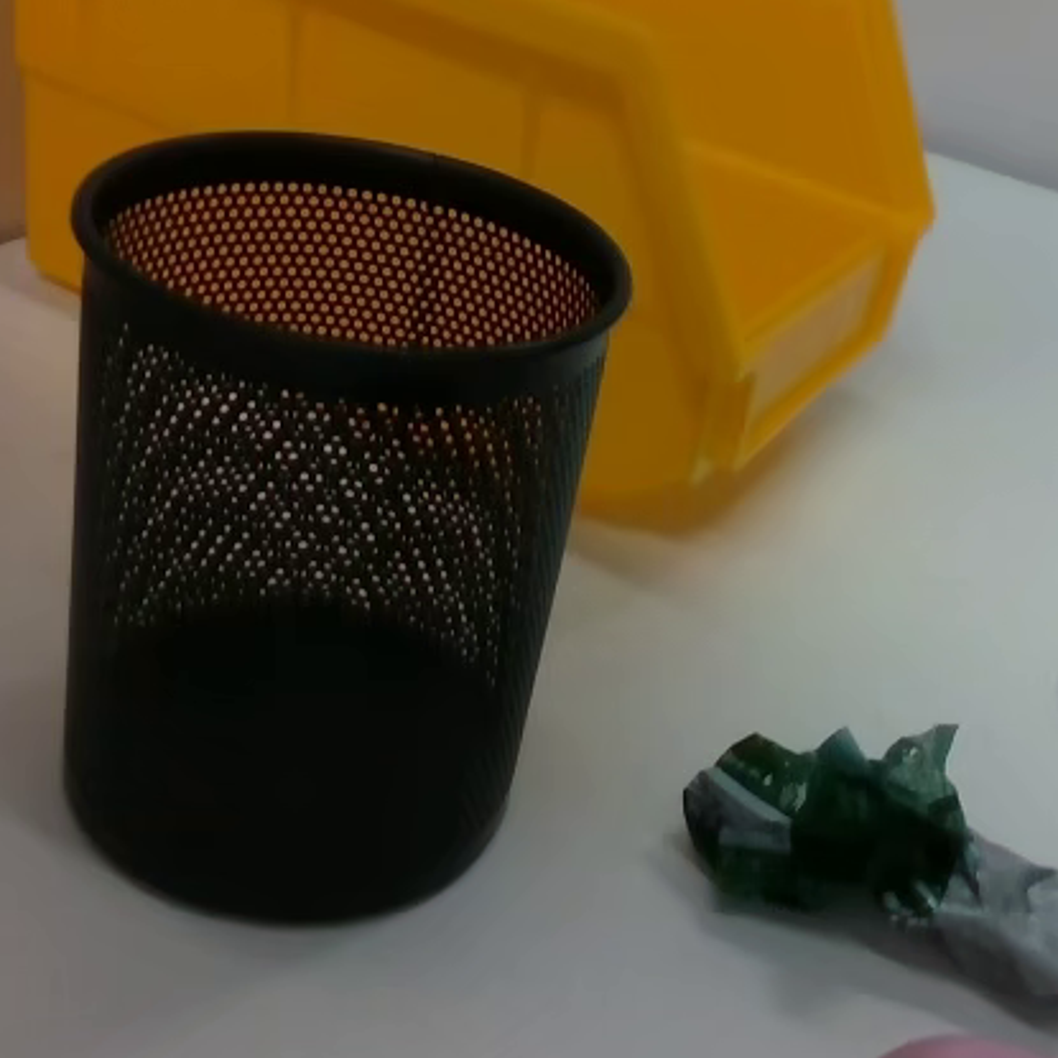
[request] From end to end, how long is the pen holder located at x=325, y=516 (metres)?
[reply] 0.130 m
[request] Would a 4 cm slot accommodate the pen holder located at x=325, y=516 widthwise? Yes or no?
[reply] no
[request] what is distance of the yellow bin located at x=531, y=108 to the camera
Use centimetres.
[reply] 32.4 cm
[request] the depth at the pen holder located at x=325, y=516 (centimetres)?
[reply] 21.6 cm
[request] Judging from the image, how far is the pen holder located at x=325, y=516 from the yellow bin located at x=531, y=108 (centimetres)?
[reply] 13.8 cm
